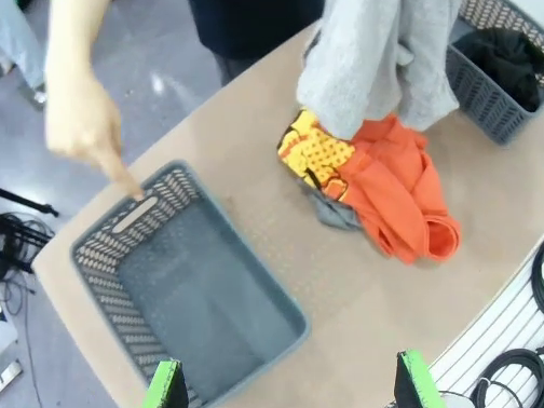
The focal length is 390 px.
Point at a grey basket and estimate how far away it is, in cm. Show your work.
Position in the image: (179, 286)
Endpoints: (115, 208), (250, 379)
Size in the image = √((250 - 115)² + (379 - 208)²) = 218 px
Physical size ≈ 32.2 cm
Distance = focal length × physical size / size in the image = 390 × 32.2 / 218 = 57.6 cm
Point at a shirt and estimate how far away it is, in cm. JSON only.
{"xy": [244, 22], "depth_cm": 71.5}
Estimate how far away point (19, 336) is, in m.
1.588
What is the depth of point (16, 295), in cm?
162.9
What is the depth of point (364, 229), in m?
0.604
